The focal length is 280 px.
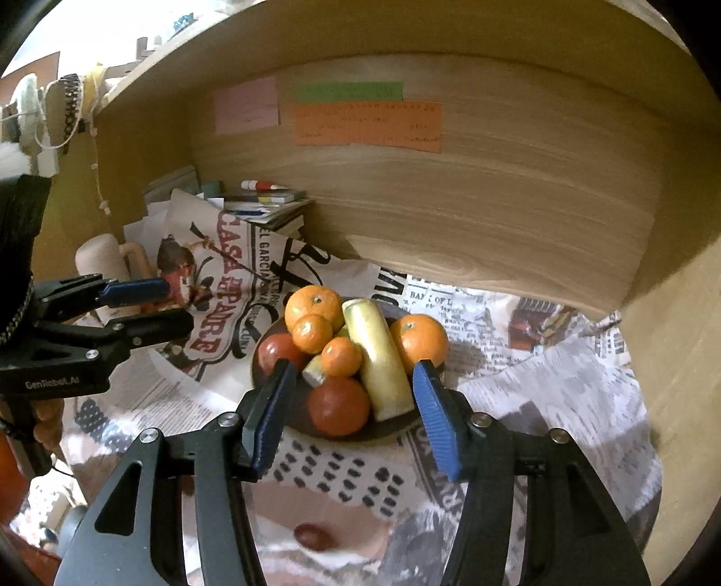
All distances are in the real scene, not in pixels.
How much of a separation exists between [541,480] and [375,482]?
16.7 cm

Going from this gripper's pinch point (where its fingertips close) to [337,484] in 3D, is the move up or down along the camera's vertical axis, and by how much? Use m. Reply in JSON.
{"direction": "down", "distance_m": 0.109}

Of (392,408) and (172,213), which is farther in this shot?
(172,213)

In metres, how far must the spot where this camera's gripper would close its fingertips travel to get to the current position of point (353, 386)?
0.084

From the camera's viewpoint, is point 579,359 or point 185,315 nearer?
point 185,315

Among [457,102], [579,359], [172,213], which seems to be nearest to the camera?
[457,102]

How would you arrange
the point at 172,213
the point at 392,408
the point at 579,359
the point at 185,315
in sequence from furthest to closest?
the point at 172,213
the point at 579,359
the point at 392,408
the point at 185,315

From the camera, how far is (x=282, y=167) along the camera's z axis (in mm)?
393

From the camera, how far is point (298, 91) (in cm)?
31.0

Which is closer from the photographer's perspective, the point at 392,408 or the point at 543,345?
the point at 392,408

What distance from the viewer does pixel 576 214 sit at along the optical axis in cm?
24.9

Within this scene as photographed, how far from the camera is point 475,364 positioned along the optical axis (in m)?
0.291

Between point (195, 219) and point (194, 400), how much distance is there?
0.242 meters

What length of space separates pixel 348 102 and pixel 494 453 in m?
0.384

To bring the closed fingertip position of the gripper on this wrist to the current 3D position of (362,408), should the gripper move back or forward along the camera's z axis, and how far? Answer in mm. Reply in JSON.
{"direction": "forward", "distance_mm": 72}

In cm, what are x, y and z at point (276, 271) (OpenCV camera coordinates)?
(-10.3, -3.7, 36.4)

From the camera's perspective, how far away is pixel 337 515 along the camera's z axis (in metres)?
0.160

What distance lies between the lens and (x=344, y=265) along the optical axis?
392 mm

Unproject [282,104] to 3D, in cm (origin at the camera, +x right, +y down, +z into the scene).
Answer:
(-10.5, -28.7, 33.1)

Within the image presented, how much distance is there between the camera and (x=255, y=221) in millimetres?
329

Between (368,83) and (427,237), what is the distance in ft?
0.731

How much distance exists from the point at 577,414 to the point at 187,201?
568mm

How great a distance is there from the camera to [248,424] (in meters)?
0.074

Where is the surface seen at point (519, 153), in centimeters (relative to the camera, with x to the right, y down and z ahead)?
(19.4, -16.9, 24.9)

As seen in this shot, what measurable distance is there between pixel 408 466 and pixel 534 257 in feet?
0.964

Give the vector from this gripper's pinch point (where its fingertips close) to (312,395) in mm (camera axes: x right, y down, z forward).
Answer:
(-32, 39, 77)

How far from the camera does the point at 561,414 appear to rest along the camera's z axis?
213 mm
